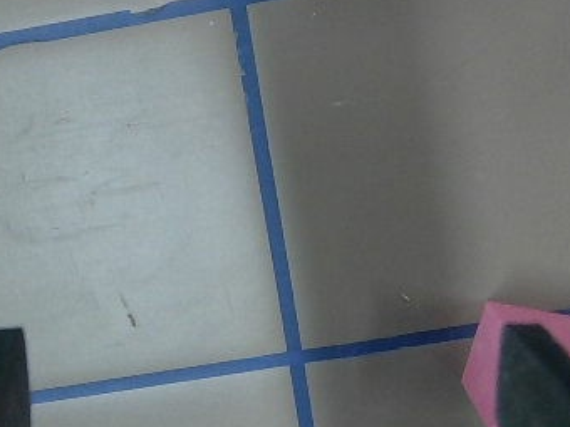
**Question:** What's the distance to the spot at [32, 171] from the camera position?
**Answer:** 475 millimetres

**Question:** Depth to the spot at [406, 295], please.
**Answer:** 519 millimetres

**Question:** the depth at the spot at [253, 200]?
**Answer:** 492 millimetres

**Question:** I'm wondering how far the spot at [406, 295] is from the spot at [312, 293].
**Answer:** 60 millimetres

